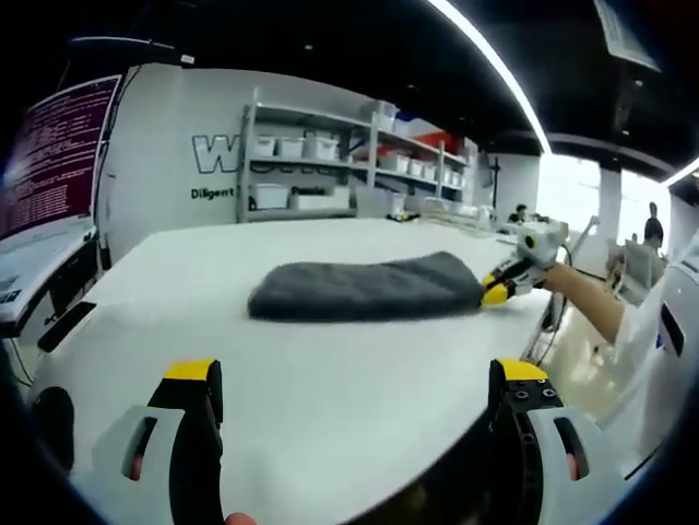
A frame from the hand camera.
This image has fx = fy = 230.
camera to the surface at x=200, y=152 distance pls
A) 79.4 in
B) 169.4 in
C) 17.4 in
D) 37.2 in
A) 79.4 in
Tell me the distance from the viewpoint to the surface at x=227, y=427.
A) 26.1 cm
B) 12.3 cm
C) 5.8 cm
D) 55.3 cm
B) 12.3 cm
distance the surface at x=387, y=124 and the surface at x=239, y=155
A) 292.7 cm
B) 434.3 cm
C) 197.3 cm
C) 197.3 cm
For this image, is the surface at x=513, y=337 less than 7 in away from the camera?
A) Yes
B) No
B) No
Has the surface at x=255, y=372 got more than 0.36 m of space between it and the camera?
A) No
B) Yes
A) No
